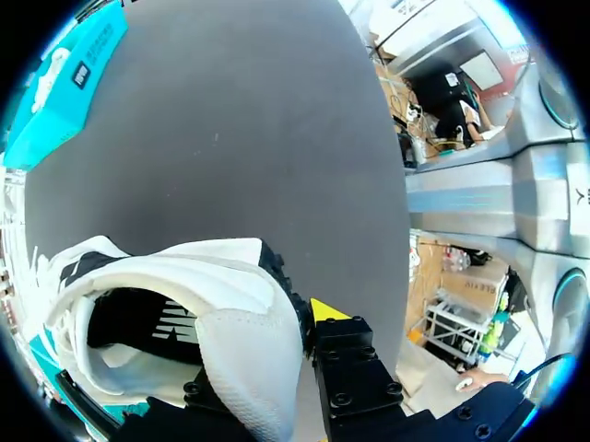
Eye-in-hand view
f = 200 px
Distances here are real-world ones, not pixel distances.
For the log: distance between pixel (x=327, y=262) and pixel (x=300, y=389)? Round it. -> 29 centimeters
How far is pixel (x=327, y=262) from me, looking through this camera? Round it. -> 31 centimeters
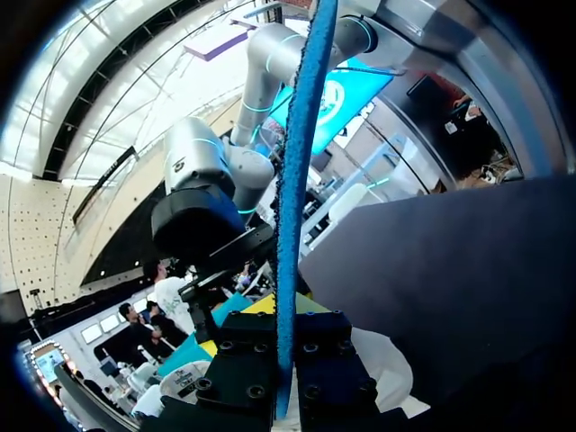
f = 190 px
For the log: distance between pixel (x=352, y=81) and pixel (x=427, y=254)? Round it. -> 156 centimeters
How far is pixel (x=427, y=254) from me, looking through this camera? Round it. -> 25 centimeters
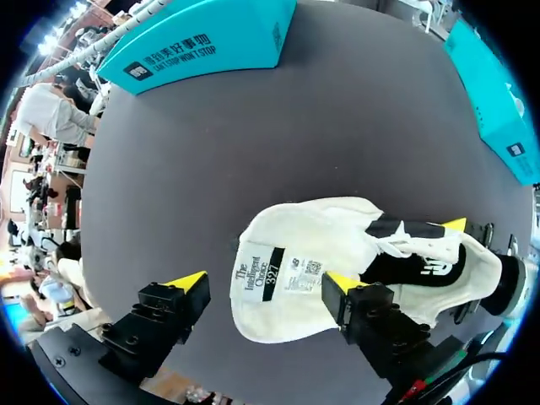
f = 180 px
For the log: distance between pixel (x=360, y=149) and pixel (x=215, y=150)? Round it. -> 19 centimeters
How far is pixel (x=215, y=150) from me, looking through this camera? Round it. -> 22 centimeters
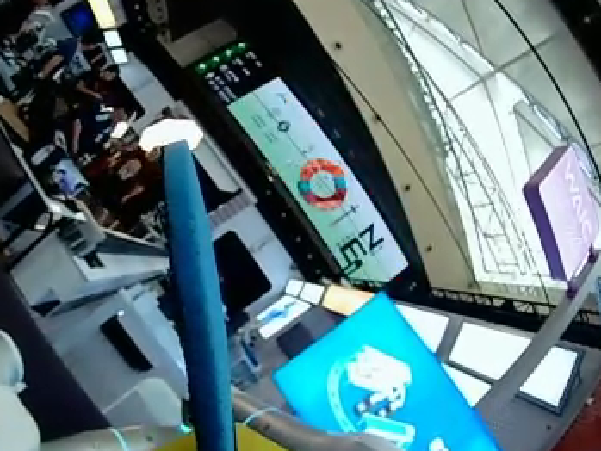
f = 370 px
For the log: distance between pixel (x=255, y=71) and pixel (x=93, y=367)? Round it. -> 626 centimeters
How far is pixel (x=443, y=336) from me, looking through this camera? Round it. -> 377 centimeters
